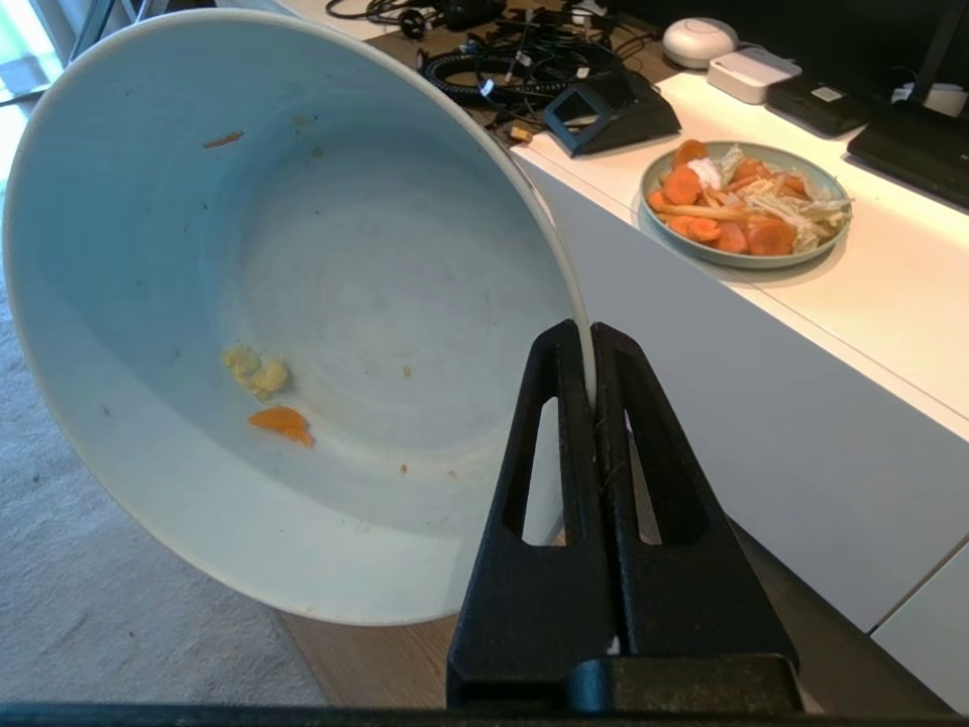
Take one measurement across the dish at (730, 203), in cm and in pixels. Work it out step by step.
Actual span ≈ 18.9 cm
Endpoints: (643, 198), (851, 212)
Apparent span = sqrt((851 - 643)^2 + (212 - 198)^2) = 208 px
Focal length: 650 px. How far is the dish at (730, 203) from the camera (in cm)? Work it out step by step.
Distance = focal length * actual span / apparent span = 650 * 18.9 / 208 = 59.1 cm
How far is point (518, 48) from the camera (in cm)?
86.9
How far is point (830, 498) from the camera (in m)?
0.610
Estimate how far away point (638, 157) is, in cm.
72.0
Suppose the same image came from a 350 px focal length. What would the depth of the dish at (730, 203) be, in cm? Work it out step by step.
Distance = focal length * actual span / apparent span = 350 * 18.9 / 208 = 31.8 cm
